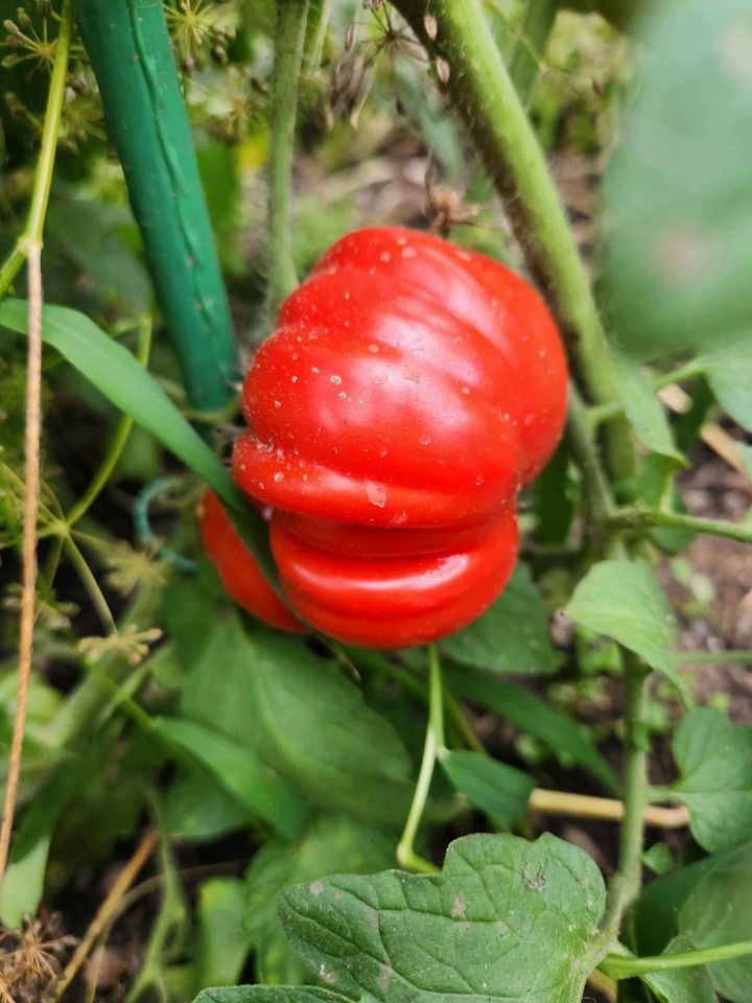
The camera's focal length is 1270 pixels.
**Tell me which of the green leaf @ <298, 721> and the ribbed tomato @ <399, 434> is more distant from the lens.**
The green leaf

**Length of the straight line joining the green leaf @ <298, 721> and the ribbed tomato @ <399, 434> in centimeters?**
8.6 centimetres

**What depth does the camera see pixel <149, 113> at in centimeters?**
25.7 centimetres

